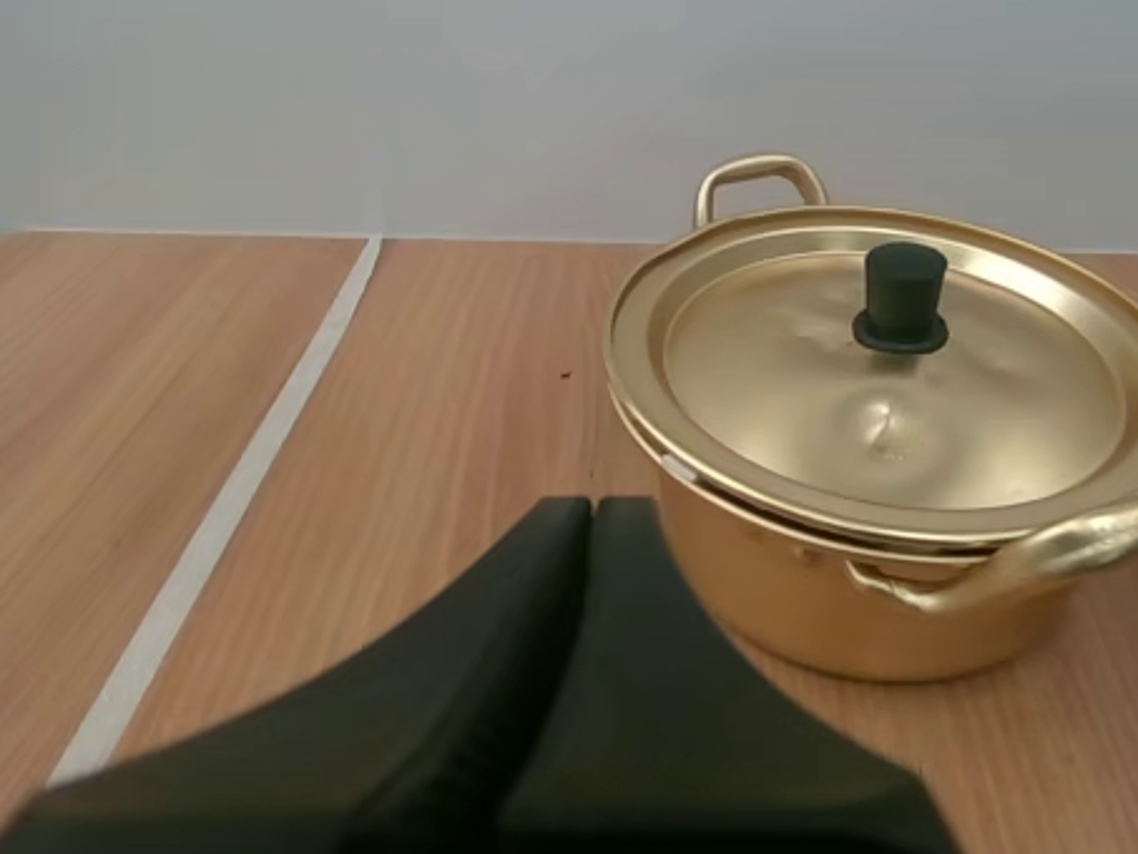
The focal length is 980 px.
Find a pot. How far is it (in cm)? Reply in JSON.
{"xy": [910, 423], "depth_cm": 25.7}
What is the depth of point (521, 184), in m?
0.482
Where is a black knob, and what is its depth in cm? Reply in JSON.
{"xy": [898, 322], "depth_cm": 27.6}
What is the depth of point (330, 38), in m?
0.444
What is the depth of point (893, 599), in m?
0.229
